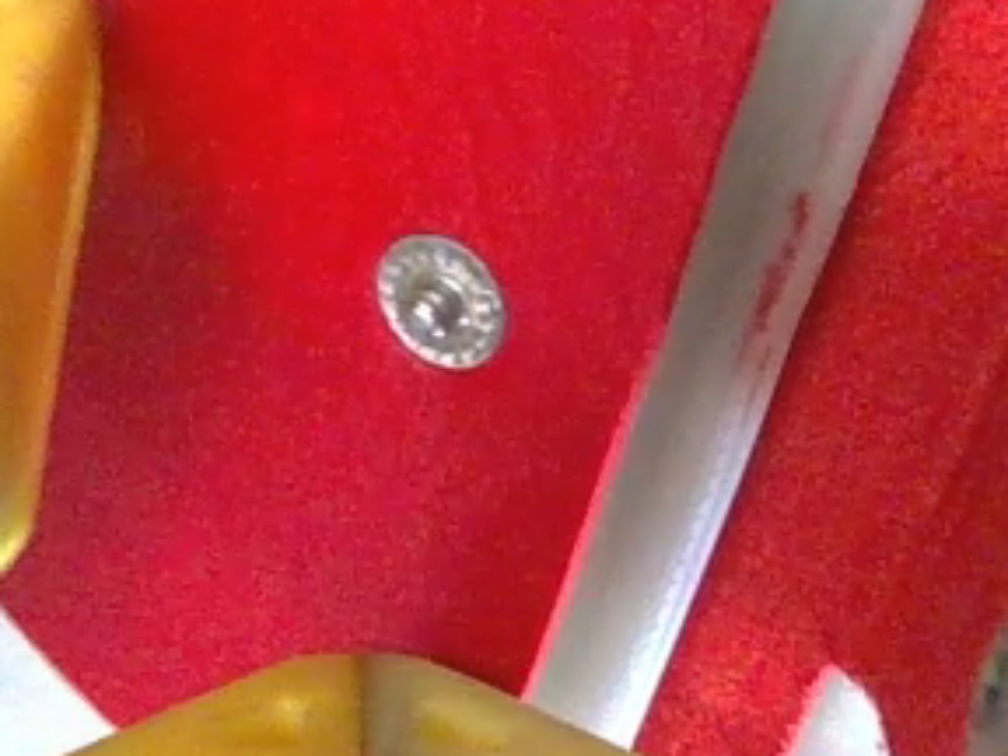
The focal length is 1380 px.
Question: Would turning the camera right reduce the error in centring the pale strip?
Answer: yes

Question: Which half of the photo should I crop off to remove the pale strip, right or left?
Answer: right

